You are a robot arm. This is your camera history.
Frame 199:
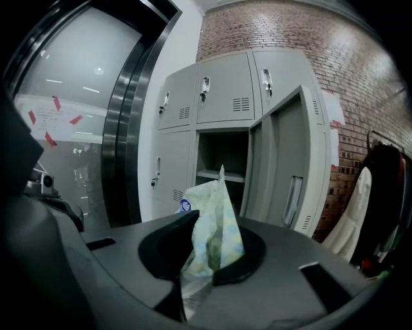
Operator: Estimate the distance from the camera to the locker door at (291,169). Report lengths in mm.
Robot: 150 mm.
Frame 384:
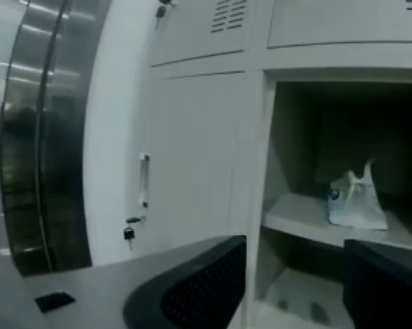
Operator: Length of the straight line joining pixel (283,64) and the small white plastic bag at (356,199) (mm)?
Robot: 228 mm.
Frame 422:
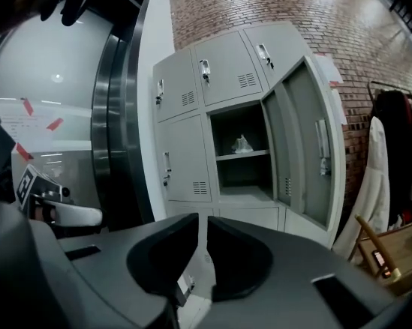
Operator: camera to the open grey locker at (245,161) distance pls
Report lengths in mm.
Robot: 803 mm.
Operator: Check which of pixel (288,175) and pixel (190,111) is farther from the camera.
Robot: Pixel (190,111).
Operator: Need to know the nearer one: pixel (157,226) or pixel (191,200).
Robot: Pixel (157,226).
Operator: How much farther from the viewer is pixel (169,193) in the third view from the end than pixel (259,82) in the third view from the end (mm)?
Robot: 221 mm.
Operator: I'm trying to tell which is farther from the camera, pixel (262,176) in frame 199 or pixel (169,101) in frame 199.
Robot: Pixel (169,101) in frame 199.
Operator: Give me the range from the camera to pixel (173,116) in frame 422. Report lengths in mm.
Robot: 557 mm.
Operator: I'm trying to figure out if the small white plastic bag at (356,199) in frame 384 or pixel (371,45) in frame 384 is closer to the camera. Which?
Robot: Pixel (371,45) in frame 384.
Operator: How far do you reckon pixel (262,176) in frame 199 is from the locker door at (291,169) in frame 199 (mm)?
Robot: 96 mm.
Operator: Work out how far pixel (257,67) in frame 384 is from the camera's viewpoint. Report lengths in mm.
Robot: 262 mm.
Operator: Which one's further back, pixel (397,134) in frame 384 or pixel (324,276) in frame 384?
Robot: Pixel (324,276) in frame 384.
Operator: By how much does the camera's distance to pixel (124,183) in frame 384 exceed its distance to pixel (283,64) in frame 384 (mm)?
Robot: 307 mm.
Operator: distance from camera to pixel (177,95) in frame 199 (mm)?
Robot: 515 mm.
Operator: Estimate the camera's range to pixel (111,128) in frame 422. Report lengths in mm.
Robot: 506 mm.
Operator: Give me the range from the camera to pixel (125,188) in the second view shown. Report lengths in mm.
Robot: 542 mm.
